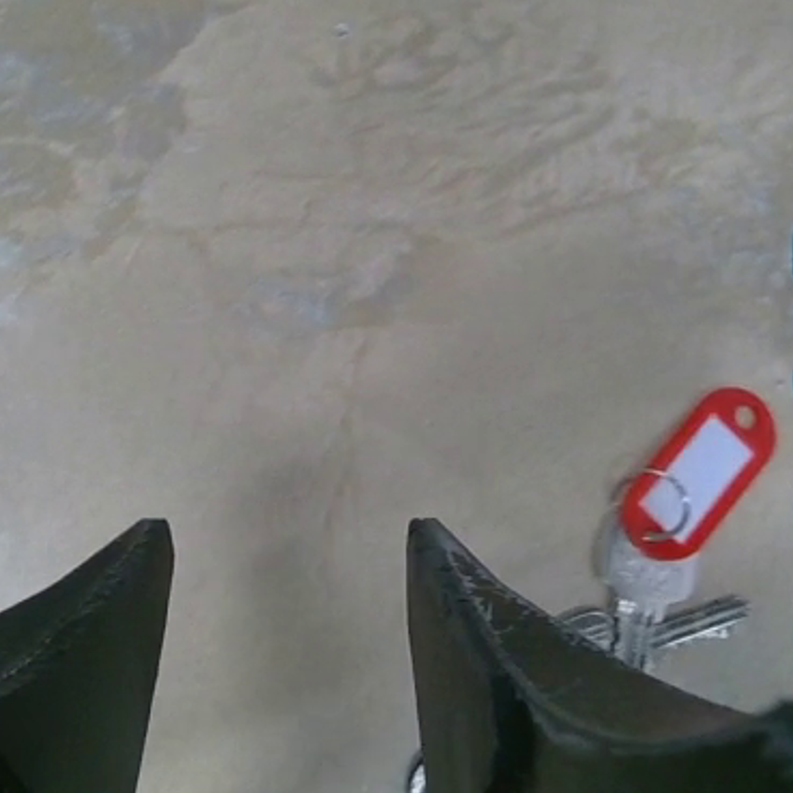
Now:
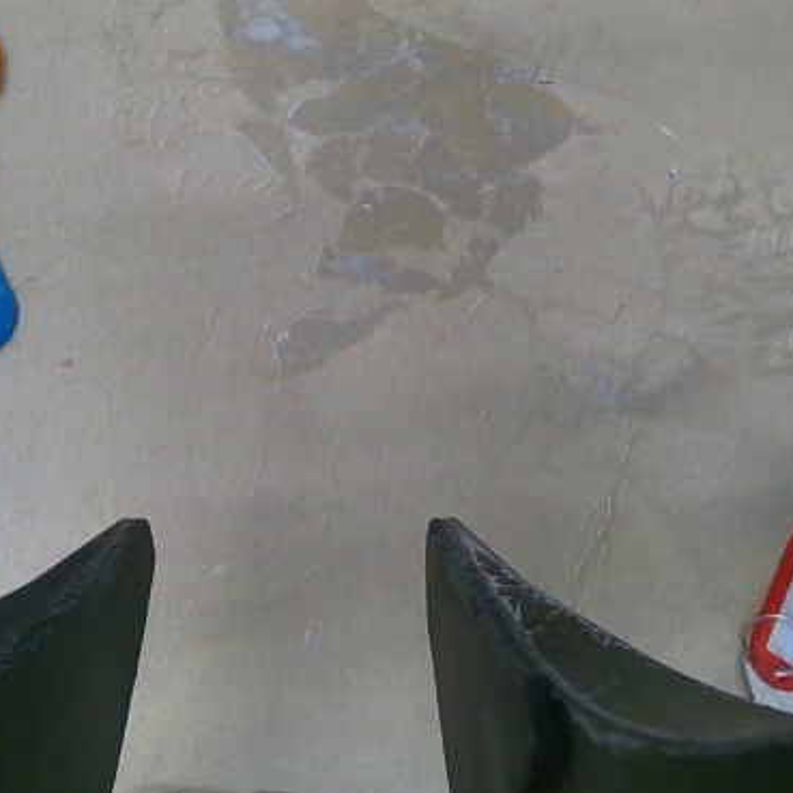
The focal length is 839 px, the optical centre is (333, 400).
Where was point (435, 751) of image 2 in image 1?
[195, 769]
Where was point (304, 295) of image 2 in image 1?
out of view
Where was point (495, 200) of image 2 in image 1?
[128, 125]
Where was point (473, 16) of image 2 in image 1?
out of view
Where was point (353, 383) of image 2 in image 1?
[4, 385]
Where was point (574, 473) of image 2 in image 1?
[293, 415]
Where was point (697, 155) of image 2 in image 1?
out of view
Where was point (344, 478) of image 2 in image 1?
[18, 494]
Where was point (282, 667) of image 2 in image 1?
out of view
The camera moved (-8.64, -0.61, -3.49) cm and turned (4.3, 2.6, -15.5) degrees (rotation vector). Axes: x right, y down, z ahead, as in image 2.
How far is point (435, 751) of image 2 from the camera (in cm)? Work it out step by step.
In image 1: (195, 769)
Lens distortion: small
Without the rotation = (195, 769) rotated by (-4.3, -2.6, 15.5) degrees = (43, 792)
Shift in x = 43 - 435 = -392 px
Pixels from centre = 43 - 333 = -290 px
Depth = (focal length · move right - pixels from centre · move ahead) / shift = (839 · (-8.64) - (-290) · (-3.49)) / (-392) = (-7248.96 - 1012.1) / (-392) = -8261.06 / (-392) = 21.1 cm
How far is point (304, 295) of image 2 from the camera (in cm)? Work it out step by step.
In image 1: out of view, so can't triangulate
Estimated depth ≈ 22.1 cm
